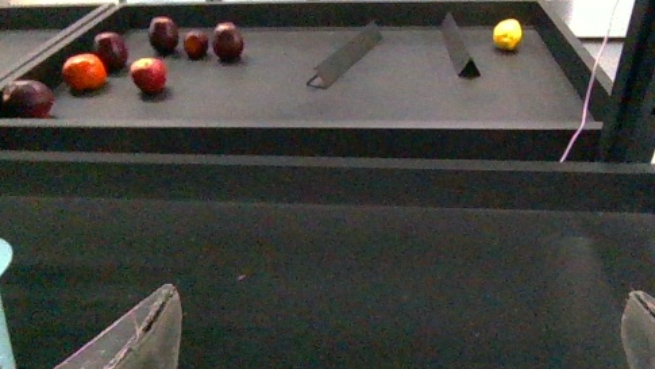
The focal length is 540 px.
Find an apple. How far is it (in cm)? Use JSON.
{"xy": [147, 69], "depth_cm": 114.4}
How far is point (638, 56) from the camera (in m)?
0.726
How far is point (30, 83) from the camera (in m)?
1.048
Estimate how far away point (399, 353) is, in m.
0.583
